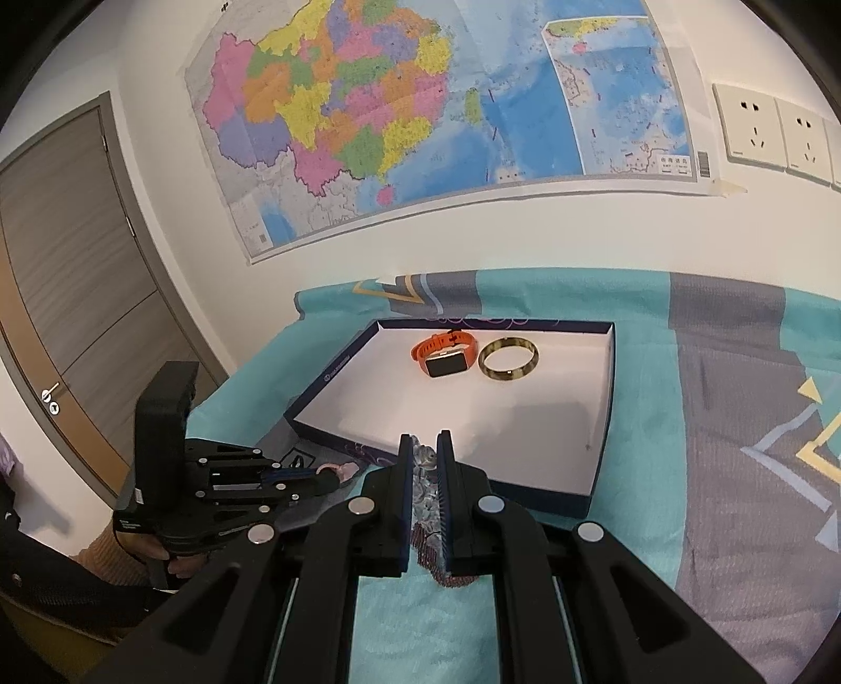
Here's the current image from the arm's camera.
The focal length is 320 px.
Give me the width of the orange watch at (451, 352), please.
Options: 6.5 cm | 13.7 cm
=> 6.5 cm
